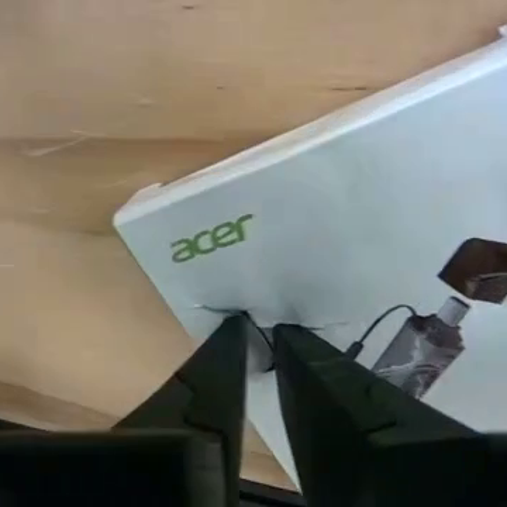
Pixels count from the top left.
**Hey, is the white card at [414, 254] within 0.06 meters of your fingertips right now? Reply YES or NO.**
YES

